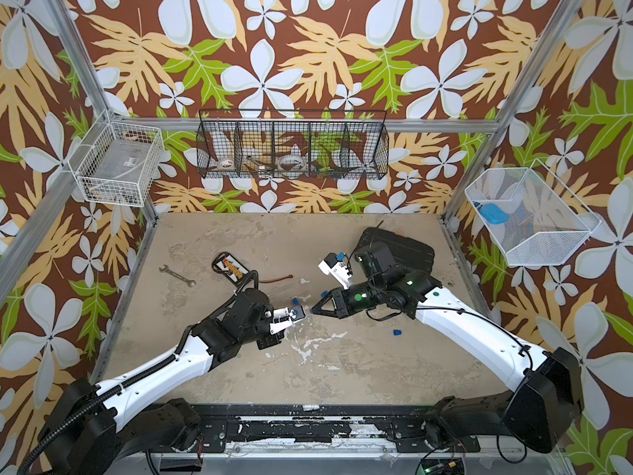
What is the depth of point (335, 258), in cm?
71.6
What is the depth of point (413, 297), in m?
0.544
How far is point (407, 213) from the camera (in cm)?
126.6
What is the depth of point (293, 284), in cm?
103.6
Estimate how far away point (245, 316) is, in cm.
60.9
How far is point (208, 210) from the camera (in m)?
1.253
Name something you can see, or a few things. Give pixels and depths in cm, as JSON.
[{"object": "black battery charging board", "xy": [224, 262], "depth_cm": 106.2}, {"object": "silver open-end wrench", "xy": [191, 283], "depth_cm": 102.9}]
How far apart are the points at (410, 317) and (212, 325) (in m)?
0.379
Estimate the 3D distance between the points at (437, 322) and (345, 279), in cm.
22.3
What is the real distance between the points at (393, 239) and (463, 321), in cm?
59.8
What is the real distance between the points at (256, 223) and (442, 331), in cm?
81.1
